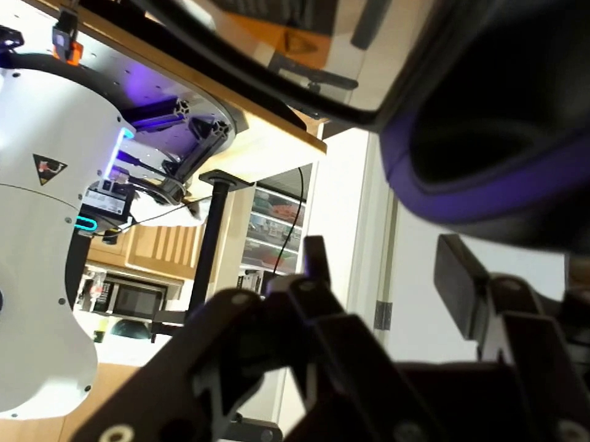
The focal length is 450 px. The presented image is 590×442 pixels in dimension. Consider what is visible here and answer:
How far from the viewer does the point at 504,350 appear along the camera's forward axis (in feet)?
0.332

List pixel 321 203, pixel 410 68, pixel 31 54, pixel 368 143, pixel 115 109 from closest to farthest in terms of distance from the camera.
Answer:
pixel 410 68, pixel 31 54, pixel 115 109, pixel 368 143, pixel 321 203

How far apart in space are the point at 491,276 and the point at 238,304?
2.99 inches

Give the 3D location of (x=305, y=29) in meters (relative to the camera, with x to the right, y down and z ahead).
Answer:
(0.003, -0.047, 0.110)

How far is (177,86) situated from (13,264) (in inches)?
11.20

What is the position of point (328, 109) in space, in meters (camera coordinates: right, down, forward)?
(0.011, -0.037, 0.147)

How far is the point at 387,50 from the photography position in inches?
4.36

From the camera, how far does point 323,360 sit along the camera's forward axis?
9.1 cm

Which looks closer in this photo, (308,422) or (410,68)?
(308,422)

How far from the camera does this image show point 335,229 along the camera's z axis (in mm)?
2139

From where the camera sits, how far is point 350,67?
0.397ft

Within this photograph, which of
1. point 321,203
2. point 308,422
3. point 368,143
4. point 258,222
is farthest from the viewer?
point 258,222

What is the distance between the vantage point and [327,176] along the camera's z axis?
2.254 meters

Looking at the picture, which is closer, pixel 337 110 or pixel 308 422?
pixel 308 422

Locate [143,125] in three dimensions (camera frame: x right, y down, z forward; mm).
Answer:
(-215, -136, 646)

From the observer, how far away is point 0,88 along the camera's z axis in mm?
546

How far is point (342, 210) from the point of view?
211.2 cm

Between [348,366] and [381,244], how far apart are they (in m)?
2.050

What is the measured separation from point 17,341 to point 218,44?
52.7 cm

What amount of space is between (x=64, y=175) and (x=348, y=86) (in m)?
0.508

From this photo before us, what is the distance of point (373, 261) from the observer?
2070mm

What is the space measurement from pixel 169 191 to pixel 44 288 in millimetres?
375

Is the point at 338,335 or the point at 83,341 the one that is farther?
the point at 83,341
